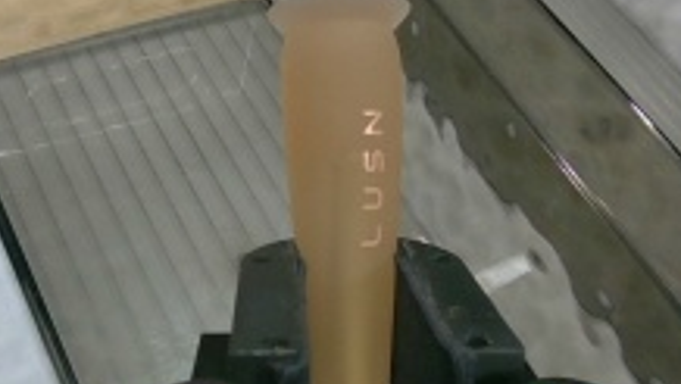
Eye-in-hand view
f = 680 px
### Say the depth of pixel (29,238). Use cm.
About 22.6 centimeters from the camera.

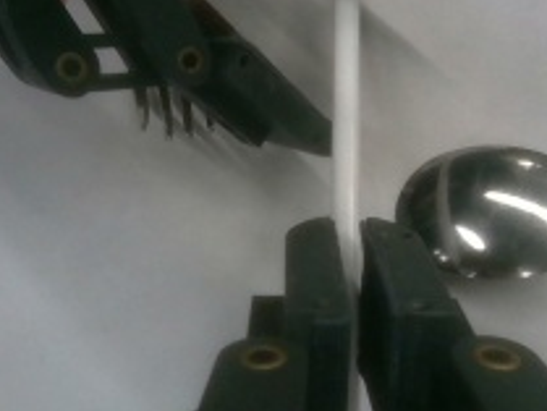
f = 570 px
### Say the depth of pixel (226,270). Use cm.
About 15.0 centimeters from the camera.

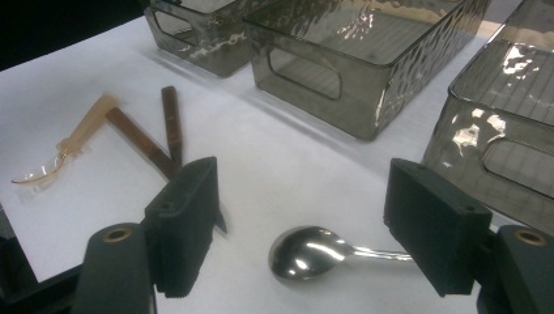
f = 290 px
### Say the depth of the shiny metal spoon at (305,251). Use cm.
About 18.3 centimeters from the camera.

